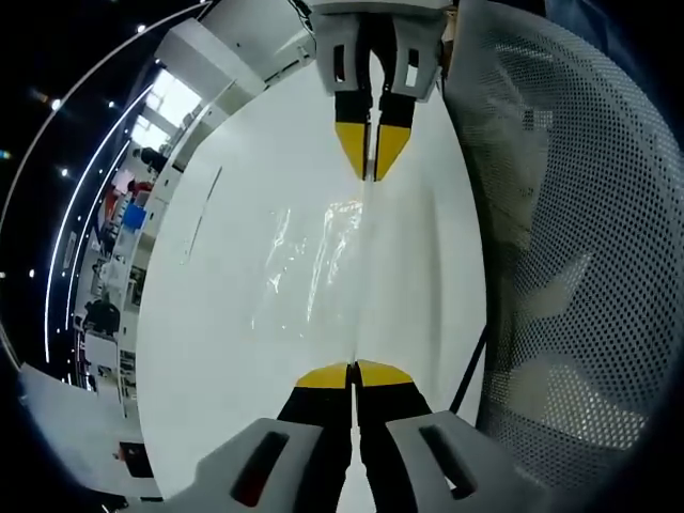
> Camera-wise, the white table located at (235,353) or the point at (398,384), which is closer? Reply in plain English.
The point at (398,384).
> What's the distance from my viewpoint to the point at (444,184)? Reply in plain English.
Somewhere near 8.6 in.
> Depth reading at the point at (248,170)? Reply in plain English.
Approximately 18.0 in.
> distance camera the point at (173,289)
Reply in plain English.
Somewhere near 19.1 in.
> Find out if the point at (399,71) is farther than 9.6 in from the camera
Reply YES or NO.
NO
